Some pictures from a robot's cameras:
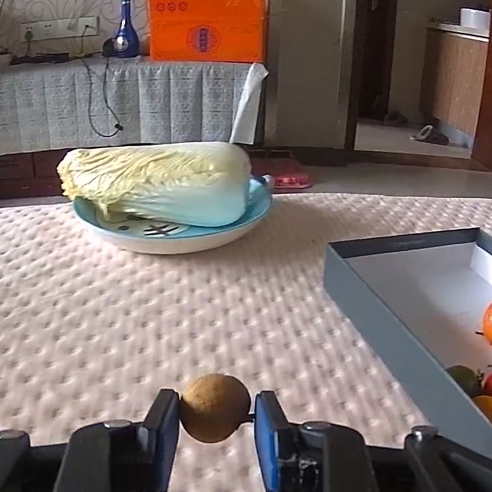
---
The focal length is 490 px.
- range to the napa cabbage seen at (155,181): 460mm
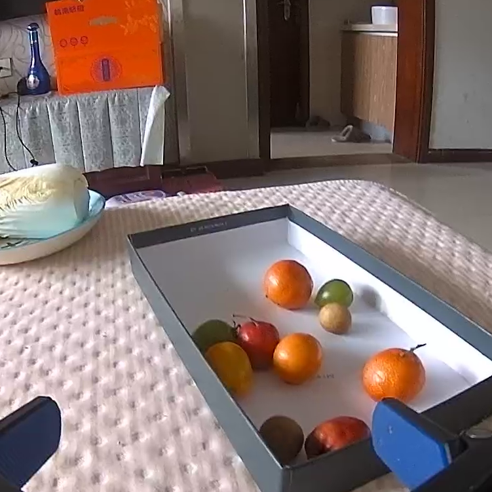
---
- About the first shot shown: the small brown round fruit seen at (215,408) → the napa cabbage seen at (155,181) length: 350mm
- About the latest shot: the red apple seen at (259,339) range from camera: 322mm
